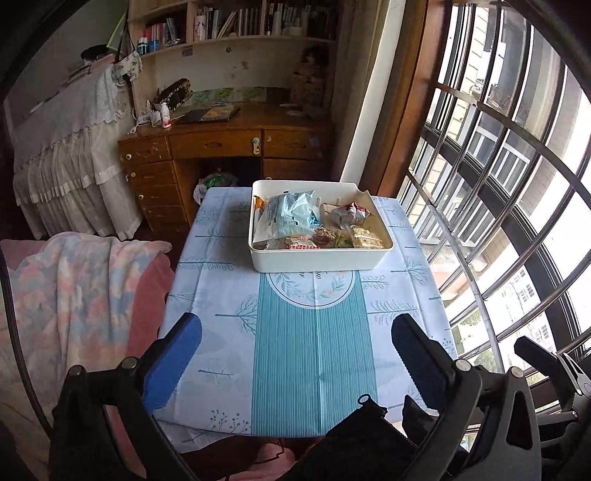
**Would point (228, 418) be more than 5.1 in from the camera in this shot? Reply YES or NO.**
YES.

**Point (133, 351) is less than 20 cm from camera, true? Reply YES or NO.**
NO.

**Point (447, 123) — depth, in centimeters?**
Around 51.2 cm.

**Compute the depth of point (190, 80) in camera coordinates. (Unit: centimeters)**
Around 107.3 cm.

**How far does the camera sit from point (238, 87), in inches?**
Around 46.2 in.

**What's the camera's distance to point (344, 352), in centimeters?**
Around 39.8 cm.

